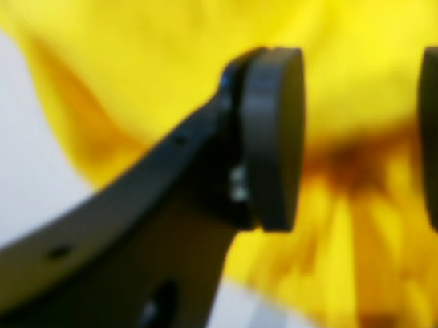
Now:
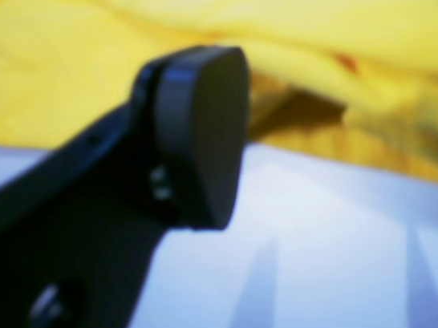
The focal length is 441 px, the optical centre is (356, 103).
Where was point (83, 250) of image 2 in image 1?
on the gripper
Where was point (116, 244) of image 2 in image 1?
on the gripper
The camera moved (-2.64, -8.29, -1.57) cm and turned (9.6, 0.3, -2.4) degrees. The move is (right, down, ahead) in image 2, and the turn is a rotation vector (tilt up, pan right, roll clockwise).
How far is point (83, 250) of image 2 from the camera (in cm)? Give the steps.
In image 1: it moves with the camera, so can't triangulate
Depth ≈ 6.6 cm
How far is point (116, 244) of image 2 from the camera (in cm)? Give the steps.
In image 1: it moves with the camera, so can't triangulate
Depth ≈ 7.3 cm
